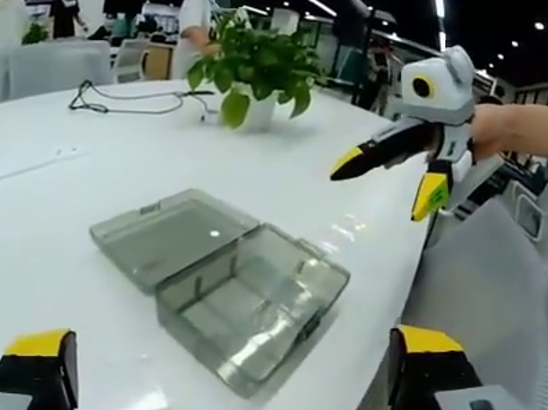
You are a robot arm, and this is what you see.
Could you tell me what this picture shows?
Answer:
An open, see-through plastic box sits on a white table in an office-like room, with a leafy potted plant behind it and a hand-held gripper with yellow-tipped jaws reaching in from the right.
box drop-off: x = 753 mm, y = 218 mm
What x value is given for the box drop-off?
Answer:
The x value for the box drop-off is 753 mm.
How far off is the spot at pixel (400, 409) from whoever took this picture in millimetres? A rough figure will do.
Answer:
67
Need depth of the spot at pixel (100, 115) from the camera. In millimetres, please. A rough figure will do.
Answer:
634
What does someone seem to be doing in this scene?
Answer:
Handling a plastic box with grippers
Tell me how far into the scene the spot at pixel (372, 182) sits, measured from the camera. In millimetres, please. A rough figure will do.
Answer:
660
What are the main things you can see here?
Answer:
Clear plastic box, potted plant, black cable, handheld gripper, white table, chairs
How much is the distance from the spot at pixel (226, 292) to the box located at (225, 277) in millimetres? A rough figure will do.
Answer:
19
